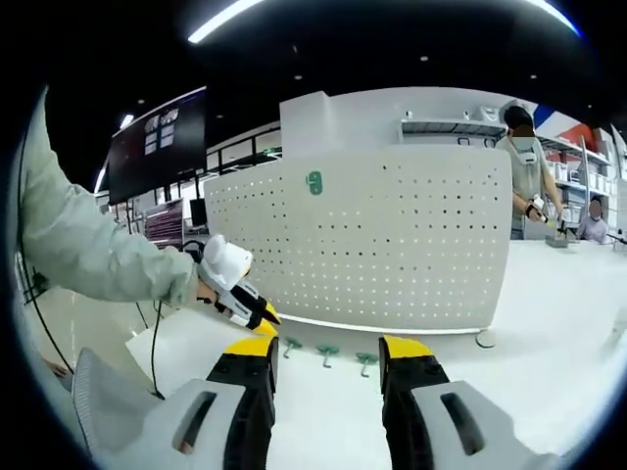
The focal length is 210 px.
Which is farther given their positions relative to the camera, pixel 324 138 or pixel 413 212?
pixel 324 138

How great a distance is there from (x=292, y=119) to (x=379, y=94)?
134.2 centimetres

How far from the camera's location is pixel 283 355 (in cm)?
35.6

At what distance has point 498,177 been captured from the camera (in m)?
0.25

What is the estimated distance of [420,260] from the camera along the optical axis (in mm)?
343

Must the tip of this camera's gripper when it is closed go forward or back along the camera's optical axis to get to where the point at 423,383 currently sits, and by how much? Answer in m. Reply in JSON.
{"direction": "back", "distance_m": 0.073}

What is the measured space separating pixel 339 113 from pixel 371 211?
2907 millimetres

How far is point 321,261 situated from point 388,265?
0.431ft

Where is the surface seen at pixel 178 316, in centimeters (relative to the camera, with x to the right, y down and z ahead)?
(-44.6, 23.0, 48.4)

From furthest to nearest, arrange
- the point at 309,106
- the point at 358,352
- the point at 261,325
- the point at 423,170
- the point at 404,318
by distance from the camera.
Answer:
the point at 309,106
the point at 404,318
the point at 358,352
the point at 261,325
the point at 423,170

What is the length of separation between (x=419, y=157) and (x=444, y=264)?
193mm

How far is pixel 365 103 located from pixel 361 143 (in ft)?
2.10

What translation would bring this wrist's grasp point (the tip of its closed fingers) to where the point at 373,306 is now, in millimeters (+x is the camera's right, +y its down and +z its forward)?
(87, 78, 271)

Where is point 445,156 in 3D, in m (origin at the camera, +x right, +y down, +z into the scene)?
(0.199, -0.141, 0.282)

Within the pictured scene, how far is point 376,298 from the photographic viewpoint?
0.39 m

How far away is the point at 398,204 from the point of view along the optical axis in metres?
0.33

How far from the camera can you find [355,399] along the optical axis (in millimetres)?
246

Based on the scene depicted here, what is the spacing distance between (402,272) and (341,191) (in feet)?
0.61

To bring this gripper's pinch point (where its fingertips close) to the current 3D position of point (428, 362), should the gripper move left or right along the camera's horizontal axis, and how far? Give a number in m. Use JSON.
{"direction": "right", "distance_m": 0.032}

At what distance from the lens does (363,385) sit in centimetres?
27.2

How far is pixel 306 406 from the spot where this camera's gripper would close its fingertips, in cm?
22.7

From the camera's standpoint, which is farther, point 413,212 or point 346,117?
point 346,117

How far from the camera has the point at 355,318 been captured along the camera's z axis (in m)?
0.42

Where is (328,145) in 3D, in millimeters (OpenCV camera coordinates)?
(45, -1314, 2637)

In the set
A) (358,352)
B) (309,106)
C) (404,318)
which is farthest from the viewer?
(309,106)

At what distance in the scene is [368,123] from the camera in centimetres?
252.1
